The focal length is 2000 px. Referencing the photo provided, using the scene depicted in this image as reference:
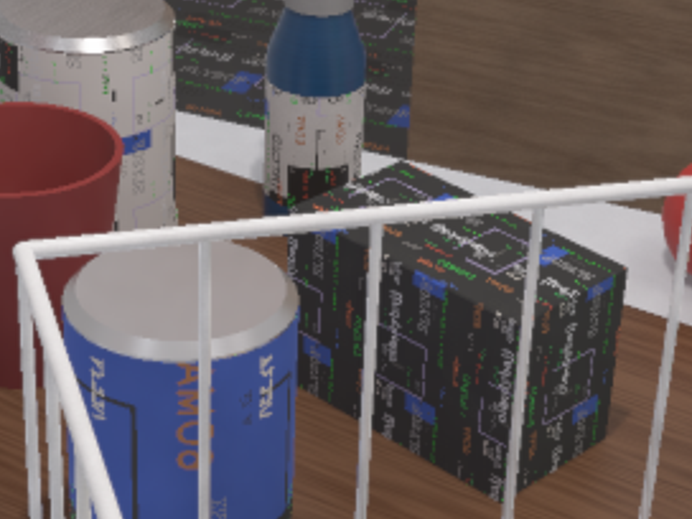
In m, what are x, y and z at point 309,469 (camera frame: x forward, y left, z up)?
(0.741, 0.014, -0.078)

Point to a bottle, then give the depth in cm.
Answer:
(314, 87), 85.7 cm

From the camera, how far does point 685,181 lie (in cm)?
61.5

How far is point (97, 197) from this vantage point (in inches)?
29.41

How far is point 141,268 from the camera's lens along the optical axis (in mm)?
645

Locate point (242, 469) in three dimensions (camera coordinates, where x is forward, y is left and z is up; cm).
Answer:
(63.4, 3.3, -6.6)

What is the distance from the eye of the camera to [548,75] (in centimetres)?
226.6

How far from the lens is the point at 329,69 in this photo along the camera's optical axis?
33.63 inches

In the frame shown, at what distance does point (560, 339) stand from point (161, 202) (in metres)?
0.216

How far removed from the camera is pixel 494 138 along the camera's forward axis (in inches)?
91.66

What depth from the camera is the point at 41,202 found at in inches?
28.76

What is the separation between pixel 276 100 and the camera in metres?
0.869
